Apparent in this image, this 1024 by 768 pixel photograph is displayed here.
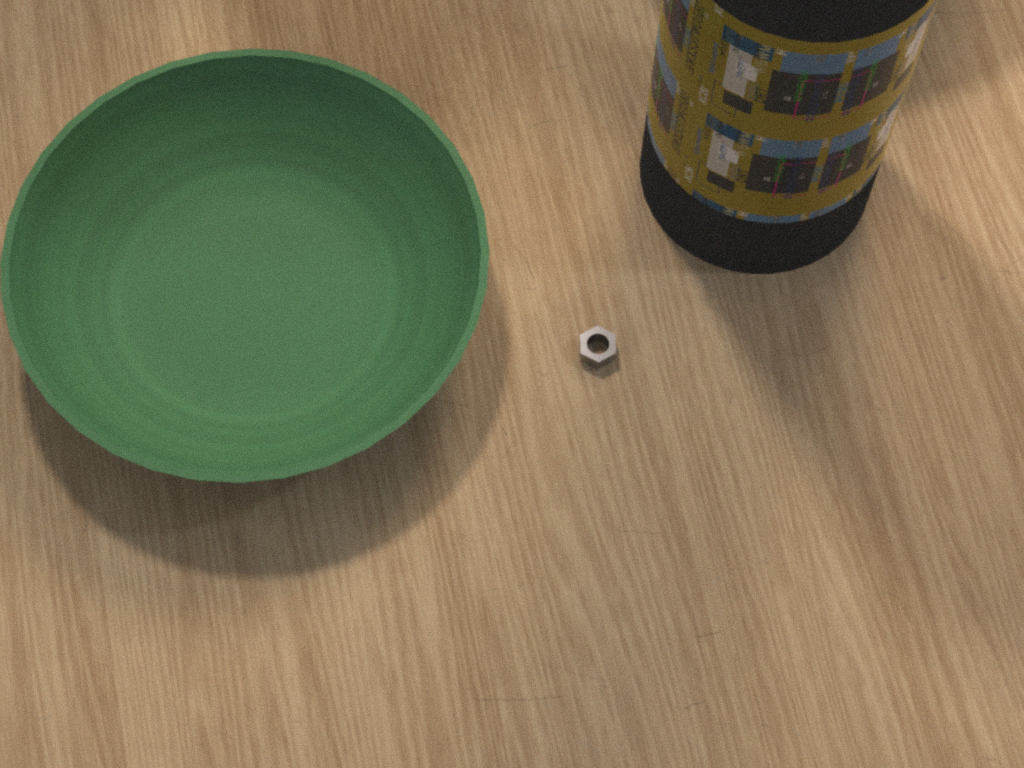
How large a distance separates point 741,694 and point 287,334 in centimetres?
20.8

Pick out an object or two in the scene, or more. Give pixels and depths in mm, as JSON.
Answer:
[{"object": "bowl", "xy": [244, 265], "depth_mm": 765}]

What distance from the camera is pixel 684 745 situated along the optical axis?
698mm

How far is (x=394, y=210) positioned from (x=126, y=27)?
0.139m

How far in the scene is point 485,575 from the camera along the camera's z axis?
2.368 feet

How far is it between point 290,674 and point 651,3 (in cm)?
30.4

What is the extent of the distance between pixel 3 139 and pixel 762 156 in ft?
0.967

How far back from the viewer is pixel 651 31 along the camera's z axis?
81.4cm

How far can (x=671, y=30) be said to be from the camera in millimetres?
678

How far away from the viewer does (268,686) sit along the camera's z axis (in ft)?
2.312

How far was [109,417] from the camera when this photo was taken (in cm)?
72.1

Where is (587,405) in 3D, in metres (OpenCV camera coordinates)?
(0.027, 0.008, 0.749)

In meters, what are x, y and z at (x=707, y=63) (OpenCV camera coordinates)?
(0.063, -0.103, 0.664)

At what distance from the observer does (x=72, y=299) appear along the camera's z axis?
2.451ft

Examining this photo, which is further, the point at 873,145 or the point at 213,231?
the point at 213,231

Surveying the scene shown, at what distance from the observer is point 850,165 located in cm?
71.0

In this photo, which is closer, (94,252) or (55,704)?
(55,704)

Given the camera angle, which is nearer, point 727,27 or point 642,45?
point 727,27
